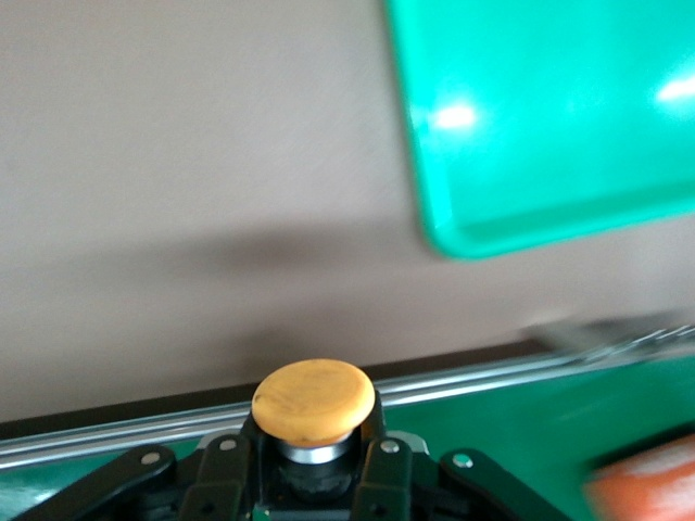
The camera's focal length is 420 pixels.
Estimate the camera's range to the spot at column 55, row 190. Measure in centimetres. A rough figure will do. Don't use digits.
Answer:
Twenty-six centimetres
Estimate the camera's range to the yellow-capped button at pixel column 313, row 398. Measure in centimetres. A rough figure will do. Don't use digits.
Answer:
Thirteen centimetres
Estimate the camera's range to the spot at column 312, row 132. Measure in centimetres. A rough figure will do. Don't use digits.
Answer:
Twenty-seven centimetres
